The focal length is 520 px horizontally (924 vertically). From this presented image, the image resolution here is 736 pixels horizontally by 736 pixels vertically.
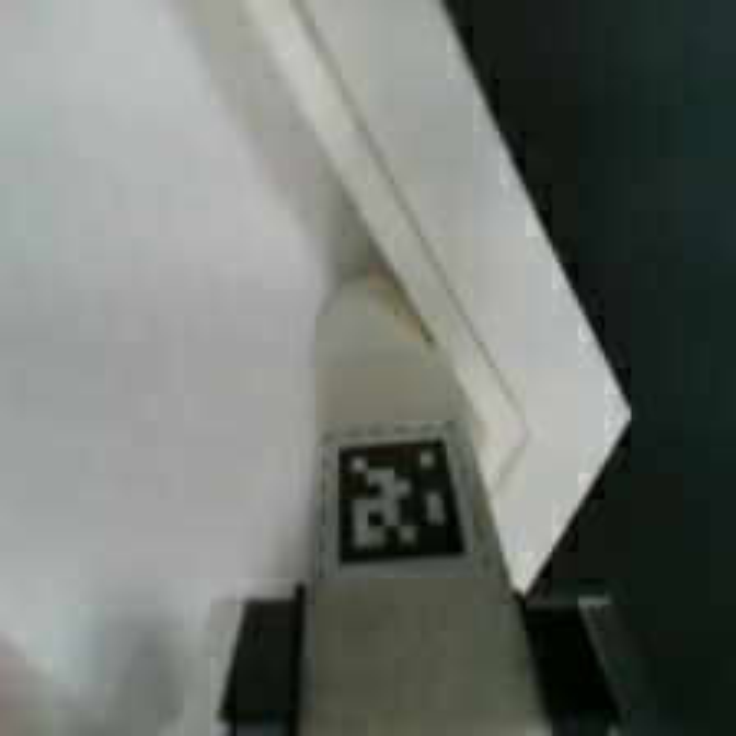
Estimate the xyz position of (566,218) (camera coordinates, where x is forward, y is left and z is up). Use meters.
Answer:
(0.153, -0.057, 0.024)

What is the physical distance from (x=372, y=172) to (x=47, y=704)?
0.14m

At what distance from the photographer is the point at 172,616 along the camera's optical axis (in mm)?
161

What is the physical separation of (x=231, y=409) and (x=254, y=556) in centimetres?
2.9

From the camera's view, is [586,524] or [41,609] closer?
[41,609]

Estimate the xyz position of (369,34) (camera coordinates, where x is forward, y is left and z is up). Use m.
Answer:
(0.104, 0.001, 0.037)

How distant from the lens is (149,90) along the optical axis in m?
0.13

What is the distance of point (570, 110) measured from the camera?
145 millimetres

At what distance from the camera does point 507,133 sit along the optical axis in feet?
0.47

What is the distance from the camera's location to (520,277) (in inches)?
4.80

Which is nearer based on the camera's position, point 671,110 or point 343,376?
point 343,376

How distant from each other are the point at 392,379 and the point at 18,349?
101mm

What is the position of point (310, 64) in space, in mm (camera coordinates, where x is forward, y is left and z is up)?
(105, 13, 34)

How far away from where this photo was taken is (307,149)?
0.442ft

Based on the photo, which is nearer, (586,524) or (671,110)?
(671,110)

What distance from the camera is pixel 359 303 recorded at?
5.38 inches

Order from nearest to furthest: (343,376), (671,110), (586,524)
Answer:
1. (343,376)
2. (671,110)
3. (586,524)

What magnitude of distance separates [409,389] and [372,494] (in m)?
0.02

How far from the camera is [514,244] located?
0.12m

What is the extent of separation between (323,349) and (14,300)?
79 mm

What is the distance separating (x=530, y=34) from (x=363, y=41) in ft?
0.19

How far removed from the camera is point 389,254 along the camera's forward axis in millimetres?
117

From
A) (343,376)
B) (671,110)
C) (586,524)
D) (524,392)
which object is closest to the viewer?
(343,376)
